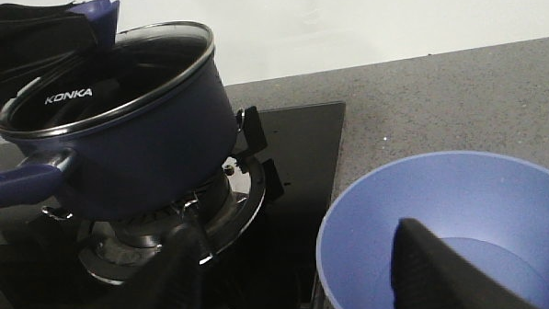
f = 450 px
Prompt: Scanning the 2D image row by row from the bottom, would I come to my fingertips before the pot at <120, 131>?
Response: Yes.

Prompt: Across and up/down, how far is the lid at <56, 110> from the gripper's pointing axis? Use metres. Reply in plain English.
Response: In the end effector's frame, pointing the fingers straight at the lid at <56, 110> calls for a shift of 0.163 m to the left and 0.024 m down.

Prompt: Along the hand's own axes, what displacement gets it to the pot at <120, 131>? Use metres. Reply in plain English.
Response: The fingertips will meet the pot at <120, 131> after a gripper-frame move of 0.116 m to the left, 0.033 m down and 0.184 m forward.

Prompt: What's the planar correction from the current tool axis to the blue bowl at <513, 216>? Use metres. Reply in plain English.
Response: It's 0.138 m to the right and 0.079 m down.

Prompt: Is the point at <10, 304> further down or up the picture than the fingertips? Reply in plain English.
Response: In the picture, the point at <10, 304> appears further down.

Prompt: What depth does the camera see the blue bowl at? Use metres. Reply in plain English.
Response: That's 0.286 m.

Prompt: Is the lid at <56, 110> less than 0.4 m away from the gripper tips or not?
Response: yes

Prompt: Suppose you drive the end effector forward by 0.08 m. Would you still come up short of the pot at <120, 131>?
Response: yes

